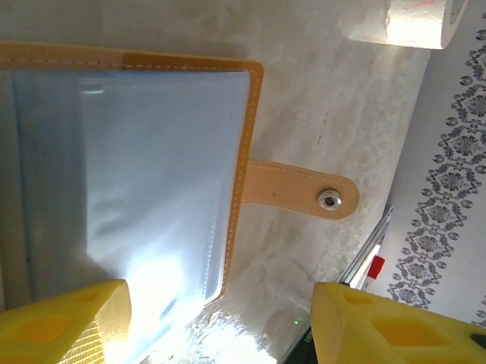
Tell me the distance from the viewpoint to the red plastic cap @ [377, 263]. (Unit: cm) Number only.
60.4
